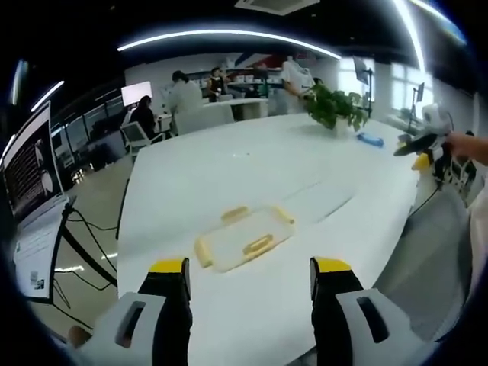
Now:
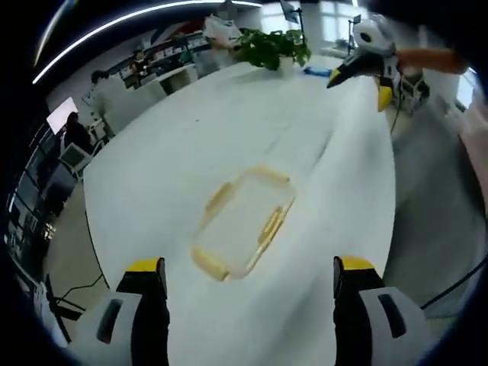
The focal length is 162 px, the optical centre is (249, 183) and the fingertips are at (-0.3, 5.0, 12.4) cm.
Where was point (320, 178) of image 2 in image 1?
[319, 230]
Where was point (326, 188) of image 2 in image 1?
[320, 239]
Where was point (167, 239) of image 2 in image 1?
[181, 228]
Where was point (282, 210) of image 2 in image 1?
[273, 239]
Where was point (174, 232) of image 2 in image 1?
[191, 225]
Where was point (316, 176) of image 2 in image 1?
[317, 228]
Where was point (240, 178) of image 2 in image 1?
[257, 209]
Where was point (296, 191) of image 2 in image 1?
[294, 232]
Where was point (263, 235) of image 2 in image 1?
[248, 249]
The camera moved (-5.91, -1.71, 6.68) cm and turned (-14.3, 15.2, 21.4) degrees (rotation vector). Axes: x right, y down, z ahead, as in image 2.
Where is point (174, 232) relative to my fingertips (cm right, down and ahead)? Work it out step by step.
In image 1: (191, 225)
Lens distortion: too large to triangulate
Estimated depth ~ 25.4 cm
Right of the camera ~ -13.0 cm
Down from the camera ~ 8.6 cm
From the fingertips = (right, down, depth) - fingertips = (-13.0, 8.6, 25.4) - (-0.3, 5.0, 12.4) = (-12.7, 3.6, 13.0) cm
Between the fingers? no
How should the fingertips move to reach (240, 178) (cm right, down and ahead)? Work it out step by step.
In image 1: (257, 209)
Lens distortion: small
With the camera's turn undone = (257, 209) rotated by (14.3, -15.2, -21.4) degrees = (216, 172)
Shift in x = 216 - 240 = -24 px
Pixels from centre = 216 - 249 = -33 px
Depth = (focal length * move right - pixels from centre * move ahead) / shift = (162 * (-5.91) - (-33) * 6.68) / (-24) = (-957.42 - (-220.44)) / (-24) = -736.98 / (-24) = 30.7 cm
Right of the camera = (x - centre x) * depth / focal length = (240 - 249) * 30.7 / 162 = -1.7 cm
Down from the camera = (y - centre y) * depth / focal length = (178 - 183) * 30.7 / 162 = -0.9 cm
From the fingertips = (right, down, depth) - fingertips = (-1.7, -0.9, 30.7) - (-0.3, 5.0, 12.4) = (-1.4, -5.9, 18.3) cm
Between the fingers? no
